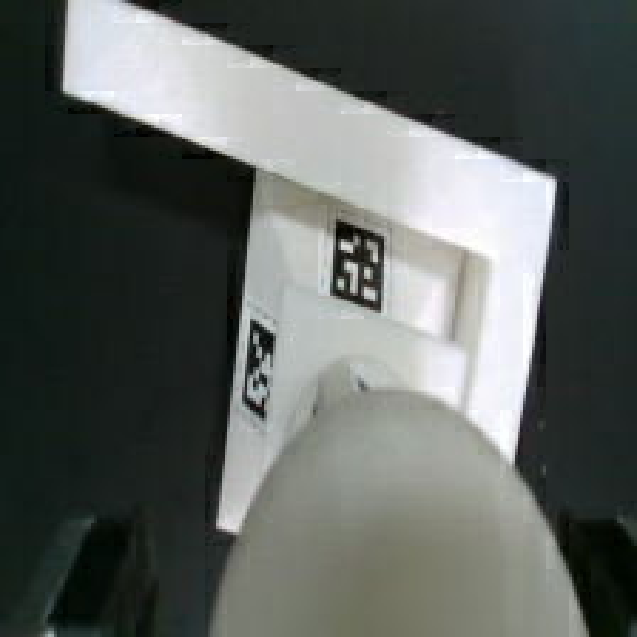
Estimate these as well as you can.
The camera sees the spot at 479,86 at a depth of 18.7cm.
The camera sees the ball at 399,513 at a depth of 6.9cm.
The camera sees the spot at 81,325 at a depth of 18.8cm.
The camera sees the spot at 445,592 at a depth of 6.7cm.
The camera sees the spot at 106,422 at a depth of 19.3cm.
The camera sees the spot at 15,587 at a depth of 19.8cm.
